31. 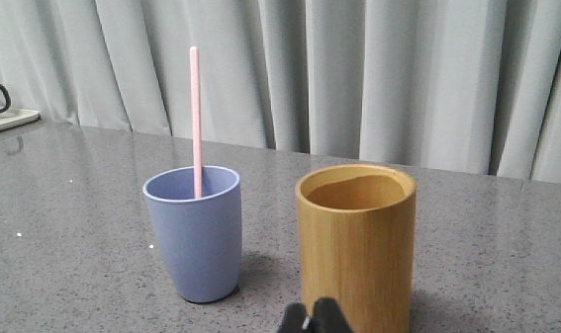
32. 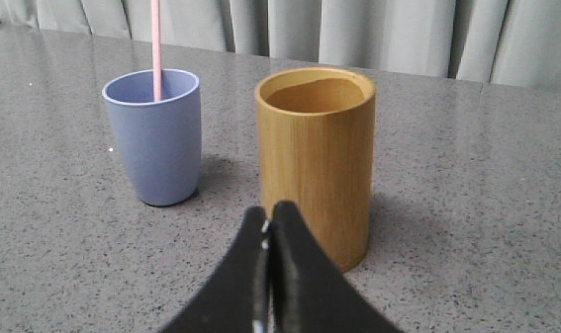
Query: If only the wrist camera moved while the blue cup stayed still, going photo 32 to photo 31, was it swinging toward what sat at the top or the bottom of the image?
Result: the top
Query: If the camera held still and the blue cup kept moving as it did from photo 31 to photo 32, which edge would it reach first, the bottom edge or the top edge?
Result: the top edge
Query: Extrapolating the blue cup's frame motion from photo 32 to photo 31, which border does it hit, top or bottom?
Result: bottom
